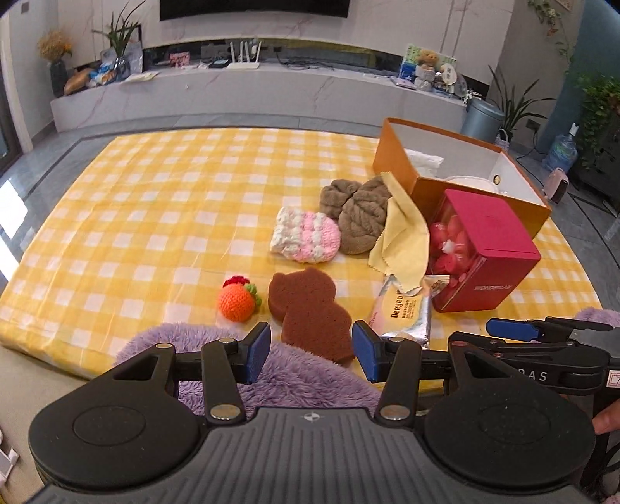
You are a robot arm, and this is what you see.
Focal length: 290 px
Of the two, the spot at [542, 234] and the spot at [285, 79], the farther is the spot at [285, 79].
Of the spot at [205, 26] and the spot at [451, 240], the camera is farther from the spot at [205, 26].
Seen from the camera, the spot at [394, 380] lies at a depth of seven centimetres.
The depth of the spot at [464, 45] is one hundred forty-one centimetres.
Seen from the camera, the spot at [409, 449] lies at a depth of five centimetres.
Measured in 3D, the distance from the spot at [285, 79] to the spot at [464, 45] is one hundred thirty-one centimetres.
